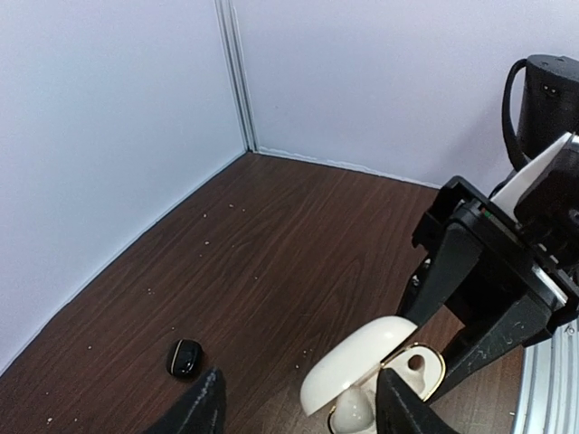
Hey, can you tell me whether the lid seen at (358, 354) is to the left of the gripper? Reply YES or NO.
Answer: NO
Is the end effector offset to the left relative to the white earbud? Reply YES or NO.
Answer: YES
